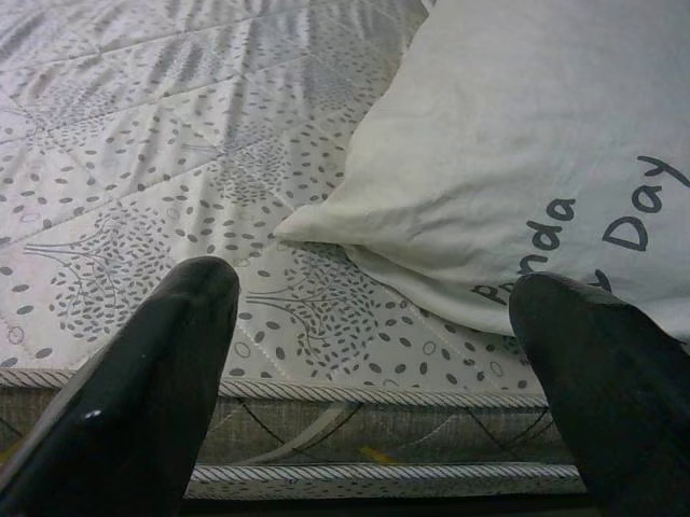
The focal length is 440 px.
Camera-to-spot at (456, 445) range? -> roughly 29.8 centimetres
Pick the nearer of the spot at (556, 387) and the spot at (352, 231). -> the spot at (556, 387)
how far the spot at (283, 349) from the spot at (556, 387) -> roughly 21.7 centimetres
